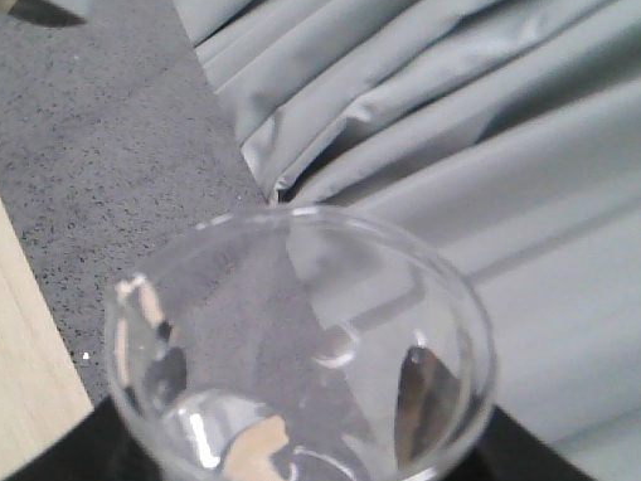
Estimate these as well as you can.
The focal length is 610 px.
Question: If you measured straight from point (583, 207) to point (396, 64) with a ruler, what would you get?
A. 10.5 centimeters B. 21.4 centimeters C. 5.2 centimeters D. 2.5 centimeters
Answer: B

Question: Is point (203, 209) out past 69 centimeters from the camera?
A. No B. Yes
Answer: A

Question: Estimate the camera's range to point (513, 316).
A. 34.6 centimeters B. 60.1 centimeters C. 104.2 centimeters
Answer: B

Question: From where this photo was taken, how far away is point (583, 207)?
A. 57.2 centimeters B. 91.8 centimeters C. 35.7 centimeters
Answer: A

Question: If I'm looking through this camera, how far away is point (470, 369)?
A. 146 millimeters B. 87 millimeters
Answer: B

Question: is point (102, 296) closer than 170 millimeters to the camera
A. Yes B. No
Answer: B

